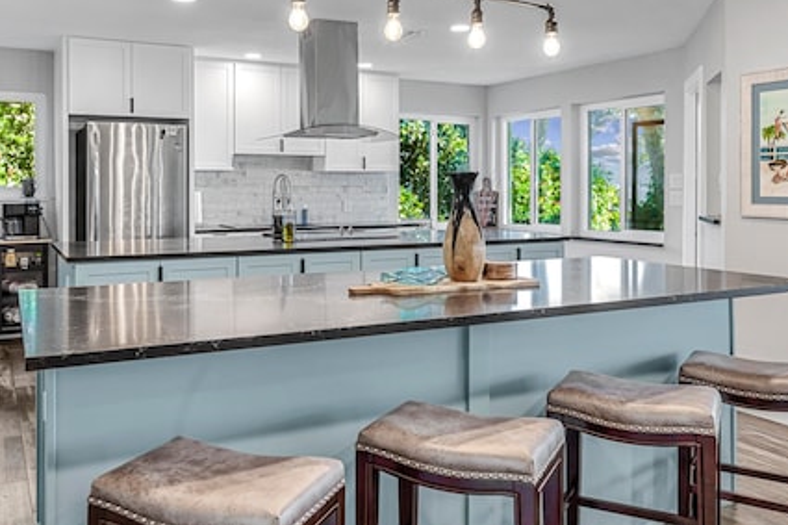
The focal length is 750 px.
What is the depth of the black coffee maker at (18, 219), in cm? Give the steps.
Endpoints: (0, 219), (41, 219)
Actual size ~ 33.2 cm
Size in pixels = 41 - 0 = 41 px
Depth = focal length * actual size / size in pixels = 750 * 33.2 / 41 = 607.3 cm
